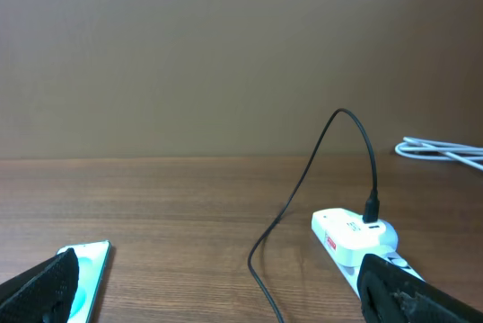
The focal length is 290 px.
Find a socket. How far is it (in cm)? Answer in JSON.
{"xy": [347, 230], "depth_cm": 30.7}
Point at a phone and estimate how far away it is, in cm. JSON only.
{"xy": [92, 268], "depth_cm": 34.0}
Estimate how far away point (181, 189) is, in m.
0.516
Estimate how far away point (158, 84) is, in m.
0.587
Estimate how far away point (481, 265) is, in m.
0.319
